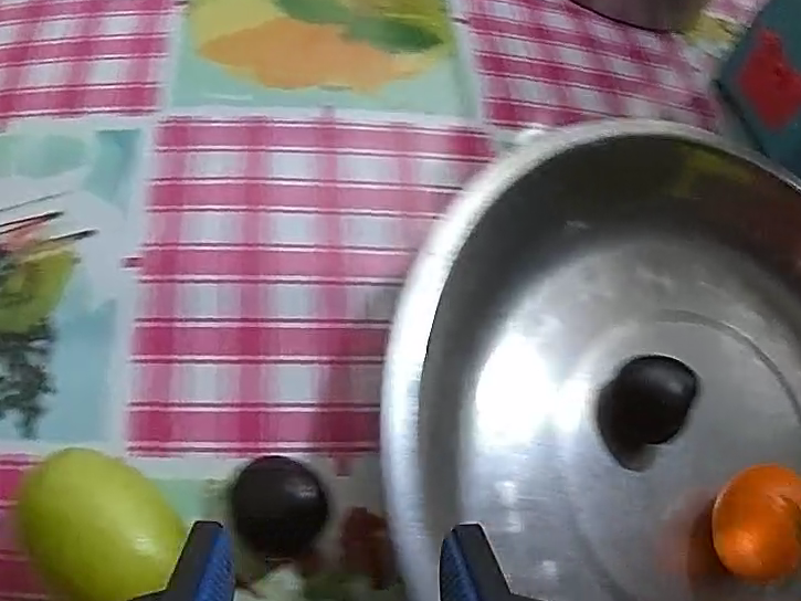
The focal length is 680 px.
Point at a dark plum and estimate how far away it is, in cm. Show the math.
Pixel: (281, 504)
Edges: (280, 455), (280, 561)
Apparent size = 561 - 455 = 106 px
Real size ~ 2.8 cm
Depth = focal length * real size / apparent size = 680 * 2.8 / 106 = 18.0 cm
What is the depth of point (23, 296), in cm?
20.0
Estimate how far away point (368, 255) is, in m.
0.217
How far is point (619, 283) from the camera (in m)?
0.224
